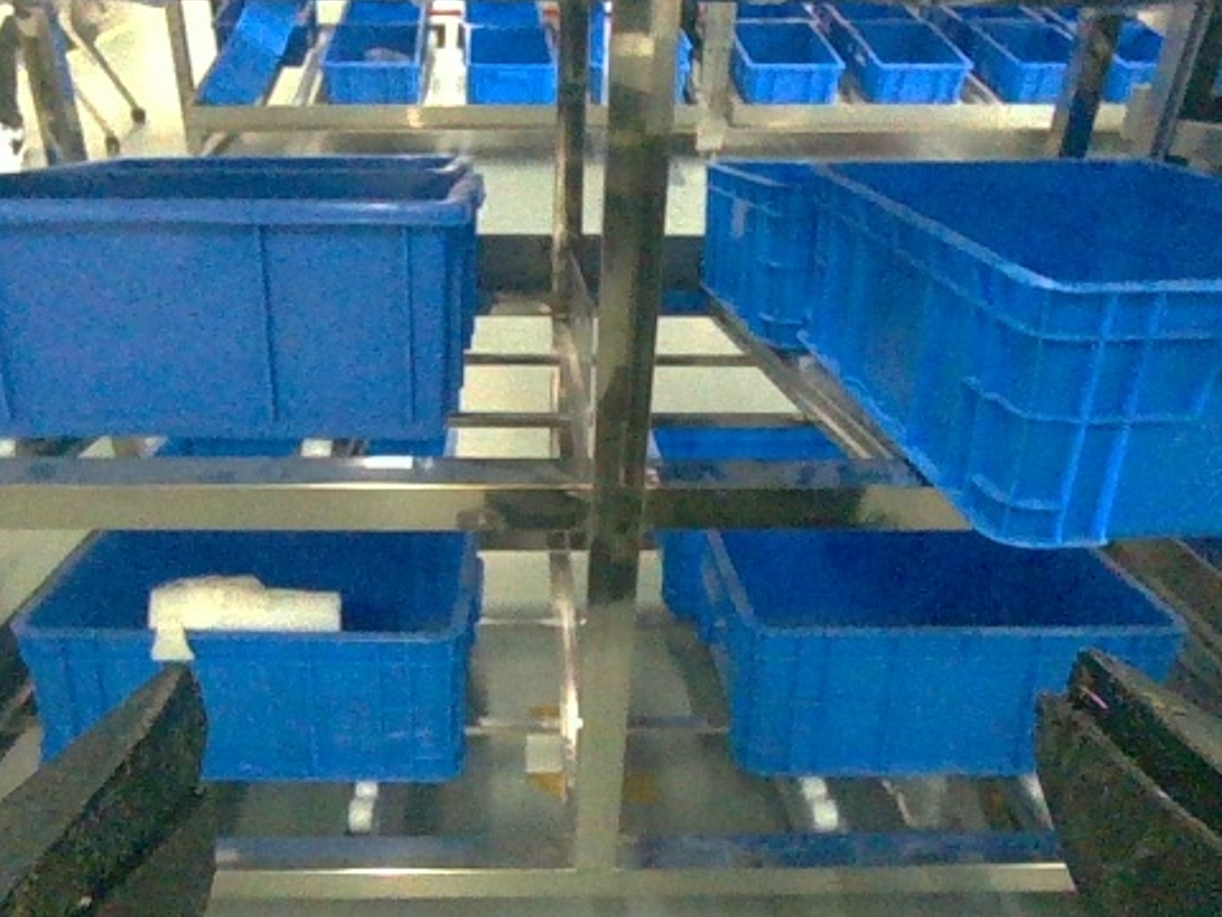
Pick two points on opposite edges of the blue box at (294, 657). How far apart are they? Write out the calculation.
Actual size ~ 41.3 cm
Endpoints: (24, 657), (467, 657)
Size in the image = 467 - 24 = 443 px
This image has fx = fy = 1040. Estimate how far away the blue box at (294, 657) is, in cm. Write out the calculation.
Depth = focal length * actual size / size in the image = 1040 * 41.3 / 443 = 97.0 cm
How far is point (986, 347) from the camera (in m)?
0.61
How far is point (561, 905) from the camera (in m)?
1.21
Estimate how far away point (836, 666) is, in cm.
97.5
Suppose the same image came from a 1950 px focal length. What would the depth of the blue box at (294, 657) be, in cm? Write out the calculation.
Depth = focal length * actual size / size in the image = 1950 * 41.3 / 443 = 181.8 cm
